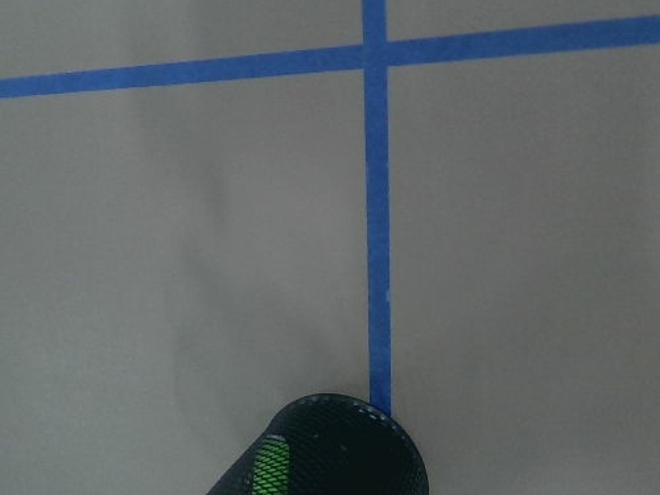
The camera is separated from the spot at (194, 157) by 28.5 centimetres.
The straight-line distance between the spot at (194, 157) and the spot at (317, 413) is 13.0 centimetres.
The spot at (202, 44) appears at a camera distance of 27.3 centimetres.
The segment joining the spot at (199, 133) and the spot at (399, 126) has a length of 9.4 centimetres.
Measured from the camera, the farther of the spot at (114, 401) and the spot at (317, 413) is the spot at (114, 401).
The camera is separated from the spot at (597, 429) by 25.1 centimetres.
The spot at (597, 429) and the spot at (114, 401) are 23.6 centimetres apart.
